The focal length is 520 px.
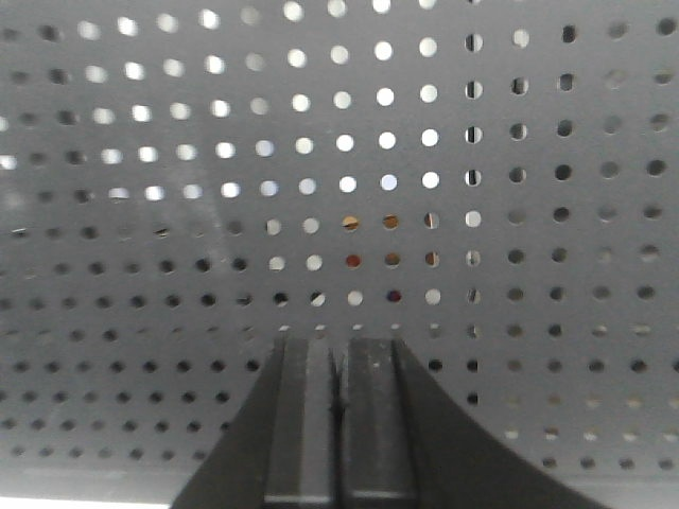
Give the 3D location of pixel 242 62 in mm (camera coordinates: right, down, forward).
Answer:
(-35, -64, 191)

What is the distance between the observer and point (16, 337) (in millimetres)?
235

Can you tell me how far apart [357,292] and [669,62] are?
0.140 meters

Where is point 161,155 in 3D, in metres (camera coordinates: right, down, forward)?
(-0.068, -0.032, 0.202)

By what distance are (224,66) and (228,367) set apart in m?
0.126

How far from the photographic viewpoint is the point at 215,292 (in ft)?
0.713

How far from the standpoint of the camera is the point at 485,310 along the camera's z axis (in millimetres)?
209

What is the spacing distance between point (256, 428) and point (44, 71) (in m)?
0.182

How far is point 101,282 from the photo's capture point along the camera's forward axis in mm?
223

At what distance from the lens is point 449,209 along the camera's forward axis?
197 millimetres

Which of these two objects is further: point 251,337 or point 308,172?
point 251,337

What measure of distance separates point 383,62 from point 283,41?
0.120 ft

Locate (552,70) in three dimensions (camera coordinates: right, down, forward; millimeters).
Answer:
(72, -57, 179)

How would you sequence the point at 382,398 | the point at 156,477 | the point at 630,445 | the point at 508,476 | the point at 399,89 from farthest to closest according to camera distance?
the point at 156,477 > the point at 630,445 > the point at 399,89 > the point at 382,398 > the point at 508,476

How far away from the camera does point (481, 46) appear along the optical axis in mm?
180

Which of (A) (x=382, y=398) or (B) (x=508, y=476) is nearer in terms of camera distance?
(B) (x=508, y=476)

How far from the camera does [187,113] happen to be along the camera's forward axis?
196mm

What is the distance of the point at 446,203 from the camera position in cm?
19.6

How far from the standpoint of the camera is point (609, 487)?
0.727ft

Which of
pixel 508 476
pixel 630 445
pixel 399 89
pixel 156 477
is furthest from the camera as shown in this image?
pixel 156 477

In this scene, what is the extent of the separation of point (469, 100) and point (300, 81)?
2.36 inches

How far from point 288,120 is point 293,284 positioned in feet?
0.211

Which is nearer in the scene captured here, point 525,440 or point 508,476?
point 508,476
